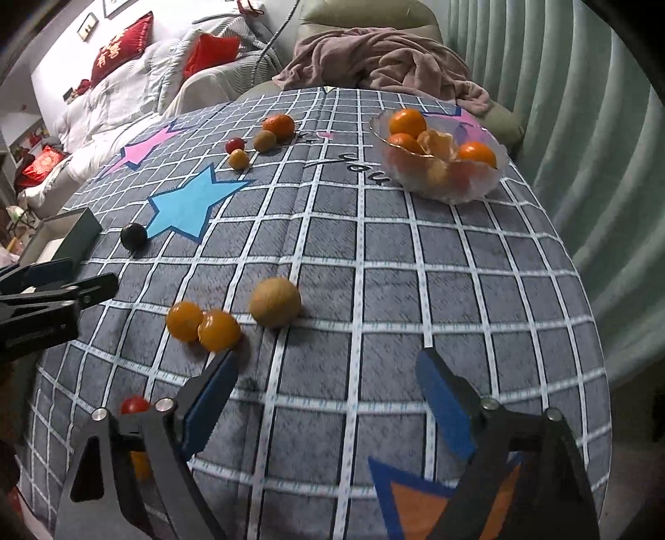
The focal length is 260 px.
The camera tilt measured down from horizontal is 53 degrees.
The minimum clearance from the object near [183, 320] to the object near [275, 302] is 0.029 m.
